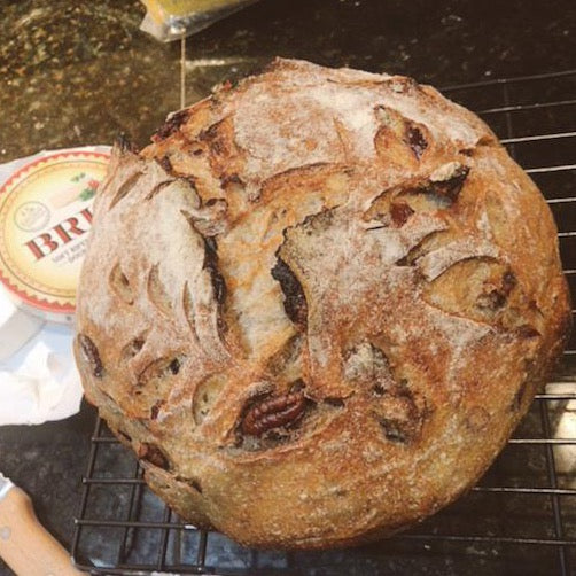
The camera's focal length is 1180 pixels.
Between the round sourdough loaf at x=317, y=304 and the spot at x=33, y=381, the distance is 11 inches.
The distance of the spot at x=301, y=75 from the spot at x=359, y=303 is about 6 inches.
The spot at x=279, y=266 has a depth from the camera of 23 inches.
The distance from the camera to the round sourdough loaf comes out to 23 inches.
